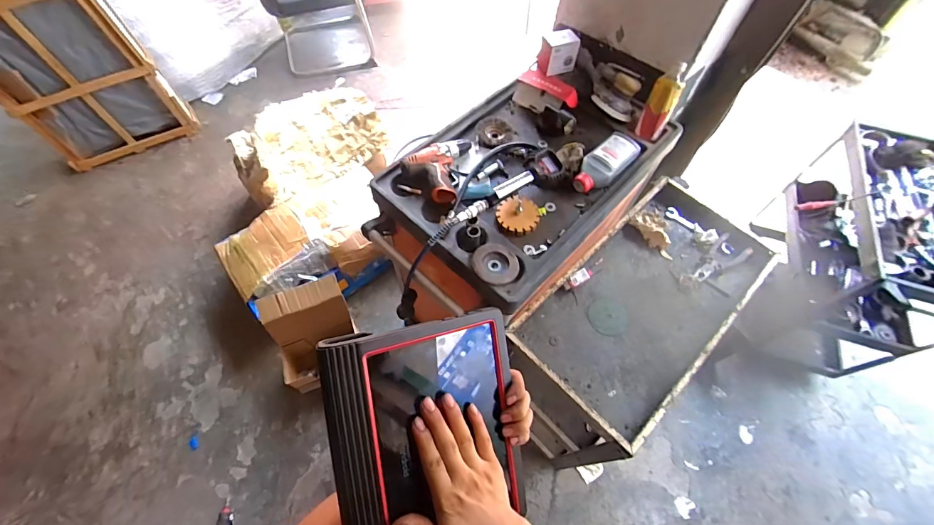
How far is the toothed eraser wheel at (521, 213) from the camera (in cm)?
88.1
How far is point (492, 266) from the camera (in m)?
0.804
